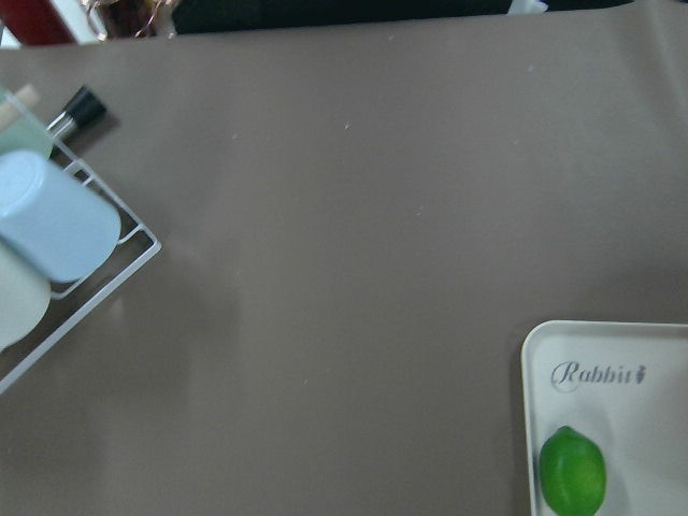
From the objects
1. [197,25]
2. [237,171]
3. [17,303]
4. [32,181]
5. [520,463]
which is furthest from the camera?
[197,25]

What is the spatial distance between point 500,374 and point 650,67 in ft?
1.300

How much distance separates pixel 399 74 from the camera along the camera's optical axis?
559mm

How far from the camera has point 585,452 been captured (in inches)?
15.91

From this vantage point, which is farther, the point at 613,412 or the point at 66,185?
the point at 613,412

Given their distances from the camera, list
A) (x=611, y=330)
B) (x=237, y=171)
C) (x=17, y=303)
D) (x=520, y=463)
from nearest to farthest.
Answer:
(x=17, y=303) → (x=520, y=463) → (x=611, y=330) → (x=237, y=171)

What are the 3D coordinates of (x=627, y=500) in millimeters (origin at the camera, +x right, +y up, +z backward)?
(242, -205, -426)

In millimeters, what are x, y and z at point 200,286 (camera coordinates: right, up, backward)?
(-139, -25, -484)

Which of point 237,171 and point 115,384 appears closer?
point 115,384

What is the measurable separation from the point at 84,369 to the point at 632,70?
654 millimetres

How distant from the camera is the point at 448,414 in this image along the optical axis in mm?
447

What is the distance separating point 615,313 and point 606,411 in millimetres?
93

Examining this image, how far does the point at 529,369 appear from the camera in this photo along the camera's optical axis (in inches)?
17.95

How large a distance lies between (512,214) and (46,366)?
47.0 centimetres

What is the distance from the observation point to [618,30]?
577mm

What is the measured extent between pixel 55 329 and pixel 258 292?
0.192m

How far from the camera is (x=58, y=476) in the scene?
431 millimetres

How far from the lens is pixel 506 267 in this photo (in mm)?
490

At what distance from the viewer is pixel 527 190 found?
515mm

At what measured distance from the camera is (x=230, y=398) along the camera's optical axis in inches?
17.78

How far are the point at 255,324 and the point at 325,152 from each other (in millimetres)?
195

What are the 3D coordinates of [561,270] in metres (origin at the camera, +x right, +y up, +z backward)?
(0.212, -0.009, -0.489)
